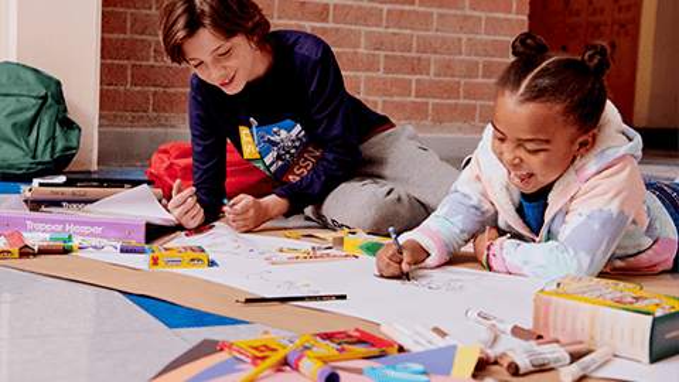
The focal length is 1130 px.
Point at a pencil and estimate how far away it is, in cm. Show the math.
Position in the image: (293, 299)
Edge pixels: (236, 300), (345, 296)
Size in pixels = √((345 - 236)² + (300 - 296)²) = 109 px
True size ≈ 16.8 cm
Distance from the camera = focal length × true size / size in pixels = 1130 × 16.8 / 109 = 174.2 cm
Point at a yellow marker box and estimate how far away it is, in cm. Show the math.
Position in the image: (177, 256)
Edge pixels: (149, 256), (208, 258)
Size in pixels = √((208 - 149)² + (258 - 256)²) = 59 px
True size ≈ 10.2 cm
Distance from the camera = focal length × true size / size in pixels = 1130 × 10.2 / 59 = 195.4 cm
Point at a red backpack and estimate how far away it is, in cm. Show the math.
Position in the image: (184, 171)
Edge pixels: (149, 163), (273, 181)
Size in pixels = √((273 - 149)² + (181 - 163)²) = 125 px
True size ≈ 30.9 cm
Distance from the camera = focal length × true size / size in pixels = 1130 × 30.9 / 125 = 279.3 cm
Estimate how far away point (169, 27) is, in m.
2.225
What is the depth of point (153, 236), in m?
2.184
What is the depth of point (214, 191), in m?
2.448
